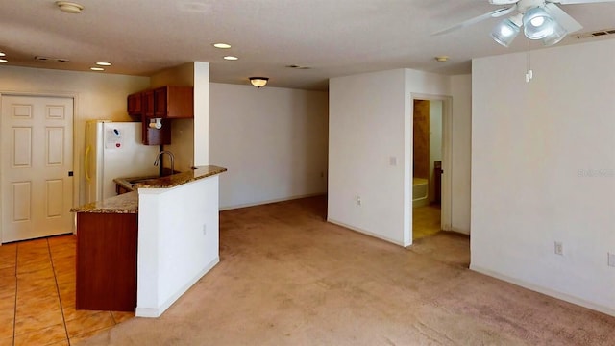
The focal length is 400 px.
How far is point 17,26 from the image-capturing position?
3092mm

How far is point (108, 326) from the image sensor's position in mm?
3066

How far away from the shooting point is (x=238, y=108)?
7.30 metres

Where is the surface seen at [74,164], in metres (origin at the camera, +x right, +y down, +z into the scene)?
(-3.25, -0.11, 5.60)

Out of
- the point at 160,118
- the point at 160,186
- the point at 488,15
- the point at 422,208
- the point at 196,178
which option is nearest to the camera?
the point at 488,15

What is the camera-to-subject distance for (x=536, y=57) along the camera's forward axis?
3.71 m

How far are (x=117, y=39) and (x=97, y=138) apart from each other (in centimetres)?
204

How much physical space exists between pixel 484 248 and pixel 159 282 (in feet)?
10.6

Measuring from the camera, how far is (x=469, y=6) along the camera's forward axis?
8.05ft

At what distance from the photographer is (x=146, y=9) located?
2.60 metres

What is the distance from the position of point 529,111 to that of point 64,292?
4.64 meters

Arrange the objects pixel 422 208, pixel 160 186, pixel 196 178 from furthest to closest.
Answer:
pixel 422 208, pixel 196 178, pixel 160 186

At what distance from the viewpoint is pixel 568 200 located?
357cm

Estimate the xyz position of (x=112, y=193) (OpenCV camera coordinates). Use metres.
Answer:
(-2.57, 0.27, 5.30)

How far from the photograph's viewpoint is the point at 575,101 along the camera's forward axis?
11.4 ft

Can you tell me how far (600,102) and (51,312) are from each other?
4844 millimetres

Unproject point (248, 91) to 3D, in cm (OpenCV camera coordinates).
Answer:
(-109, -149, 738)

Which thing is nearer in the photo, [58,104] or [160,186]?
[160,186]

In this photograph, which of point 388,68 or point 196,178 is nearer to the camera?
point 196,178

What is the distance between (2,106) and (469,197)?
630cm

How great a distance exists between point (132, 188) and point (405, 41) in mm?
3256

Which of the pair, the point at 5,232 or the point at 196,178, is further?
the point at 5,232

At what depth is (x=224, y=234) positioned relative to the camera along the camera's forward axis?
18.5 ft
